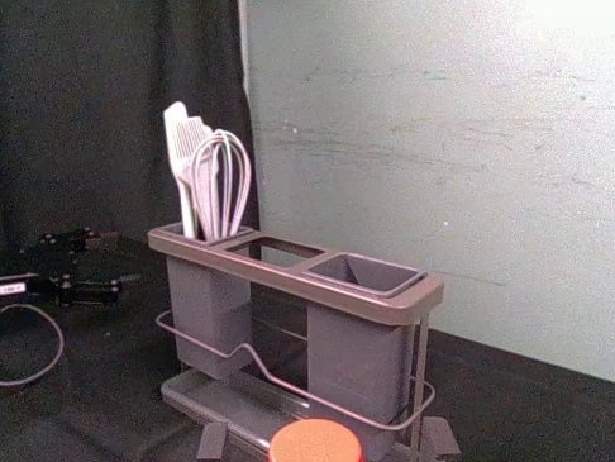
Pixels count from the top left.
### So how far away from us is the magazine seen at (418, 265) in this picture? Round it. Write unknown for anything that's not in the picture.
unknown

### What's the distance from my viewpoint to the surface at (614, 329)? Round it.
About 73cm.

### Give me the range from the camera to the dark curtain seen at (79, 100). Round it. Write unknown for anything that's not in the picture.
Depth: 86cm.

